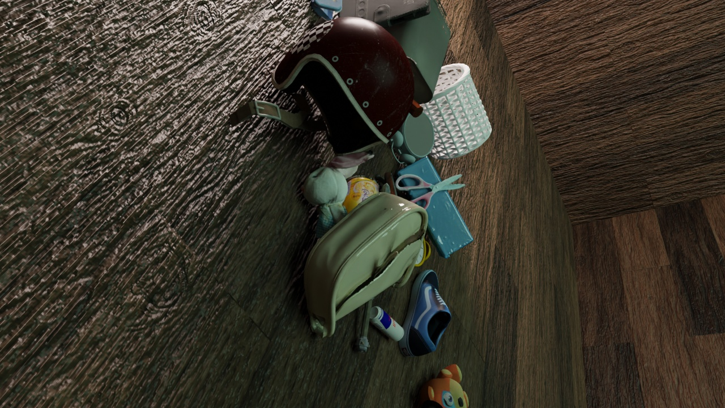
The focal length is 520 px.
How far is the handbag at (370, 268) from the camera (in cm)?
83.2
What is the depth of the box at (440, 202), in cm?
125.9
